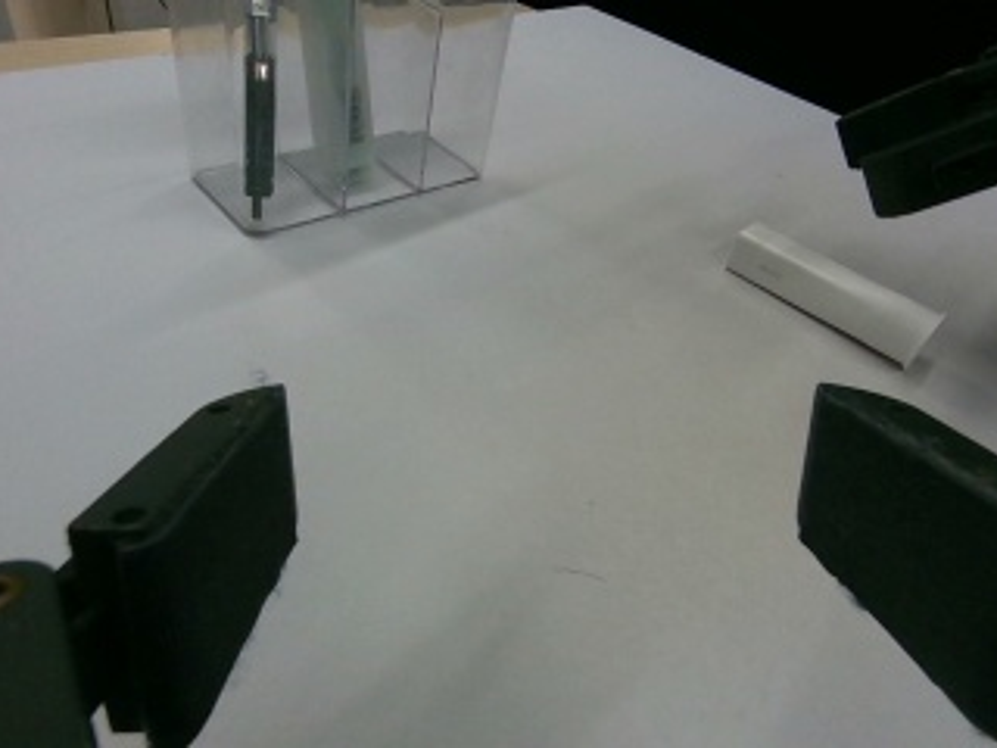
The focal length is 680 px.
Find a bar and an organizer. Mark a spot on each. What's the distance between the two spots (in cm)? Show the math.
Bar: at (833, 294), depth ~ 28.7 cm
Organizer: at (459, 95), depth ~ 29.5 cm
Difference in the image plane ~ 18.2 cm
Depth difference = 29.5 - 28.7 = 0.8 cm
Distance = sqrt(difference in the image plane**2 + depth difference**2) = sqrt(18.2**2 + 0.8**2) = 18.2 cm
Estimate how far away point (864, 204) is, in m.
0.41
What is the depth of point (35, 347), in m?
0.21
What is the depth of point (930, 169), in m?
0.22
